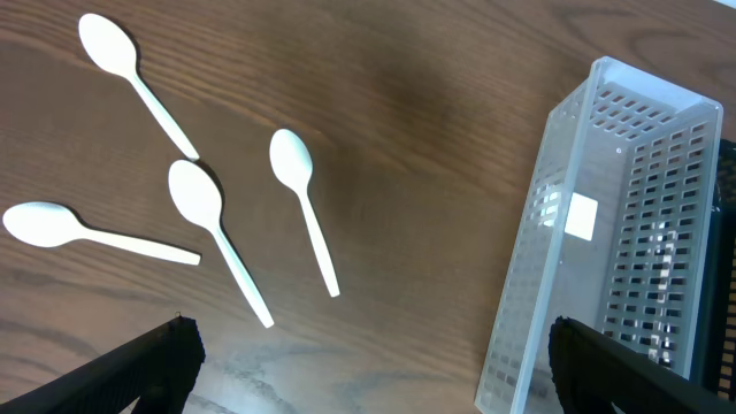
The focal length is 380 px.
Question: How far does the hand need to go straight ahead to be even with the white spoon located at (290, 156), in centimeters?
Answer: The white spoon located at (290, 156) is 27.3 cm ahead.

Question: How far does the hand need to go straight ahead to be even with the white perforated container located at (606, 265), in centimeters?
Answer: The white perforated container located at (606, 265) is 25.0 cm ahead.

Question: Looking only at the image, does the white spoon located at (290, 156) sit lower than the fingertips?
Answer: No.

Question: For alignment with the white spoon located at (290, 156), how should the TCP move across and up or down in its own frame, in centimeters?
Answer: Aligning the claw with the white spoon located at (290, 156) in the gripper's frame takes 7.7 cm to the left and 4.2 cm down.

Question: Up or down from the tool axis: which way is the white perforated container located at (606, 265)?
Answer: To aim directly at the white perforated container located at (606, 265), the end effector must shift, in its own frame, down.

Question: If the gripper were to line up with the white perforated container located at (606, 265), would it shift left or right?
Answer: right

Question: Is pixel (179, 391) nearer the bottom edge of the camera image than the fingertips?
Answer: Yes.

